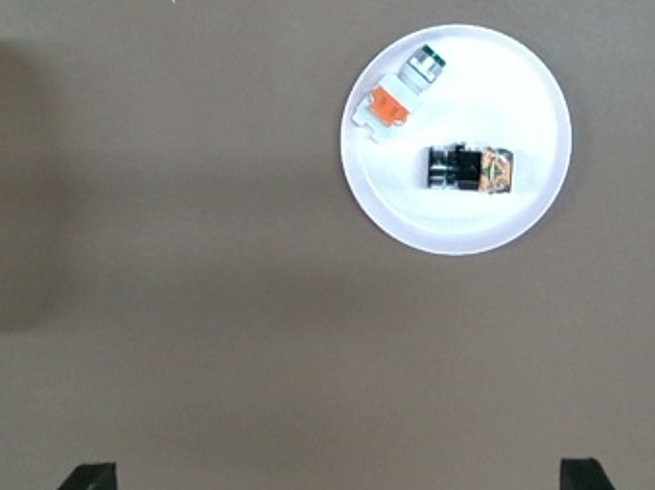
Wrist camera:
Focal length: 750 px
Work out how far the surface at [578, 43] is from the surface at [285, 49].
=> 23.6 centimeters.
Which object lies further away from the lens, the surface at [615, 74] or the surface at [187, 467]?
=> The surface at [187, 467].
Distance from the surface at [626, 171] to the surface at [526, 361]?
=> 18.0 centimeters.
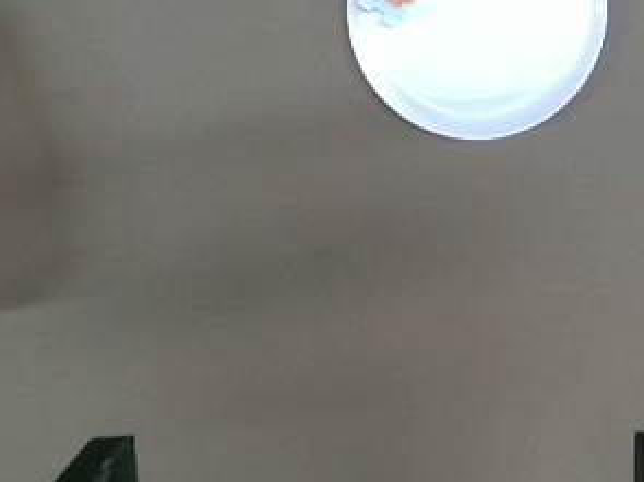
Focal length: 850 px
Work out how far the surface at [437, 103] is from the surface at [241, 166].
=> 15.7 centimeters.
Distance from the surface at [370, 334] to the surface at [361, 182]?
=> 12.2 centimeters.
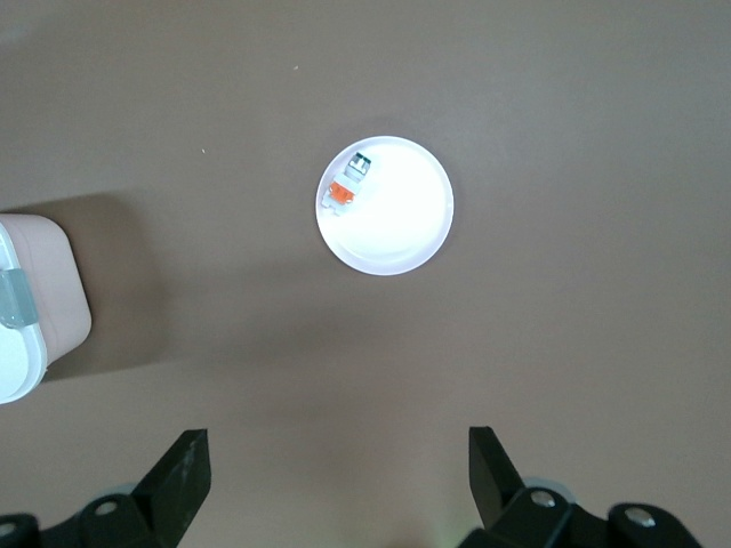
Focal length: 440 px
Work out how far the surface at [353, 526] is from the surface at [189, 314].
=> 42.2 centimeters.
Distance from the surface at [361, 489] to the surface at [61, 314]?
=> 49.3 centimeters.
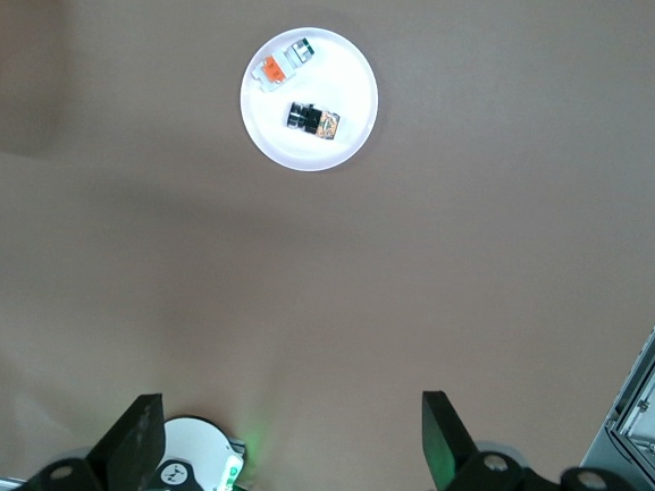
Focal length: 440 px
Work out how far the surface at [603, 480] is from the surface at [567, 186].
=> 61.7 centimeters.
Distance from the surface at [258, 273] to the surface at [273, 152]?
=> 18.7 centimeters.
